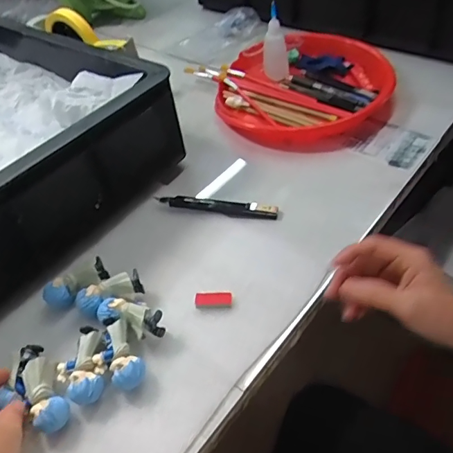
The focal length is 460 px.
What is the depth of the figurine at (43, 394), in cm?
36.8
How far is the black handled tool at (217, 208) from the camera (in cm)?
51.5
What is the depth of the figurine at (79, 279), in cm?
44.0
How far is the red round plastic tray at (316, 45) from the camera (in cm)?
64.7
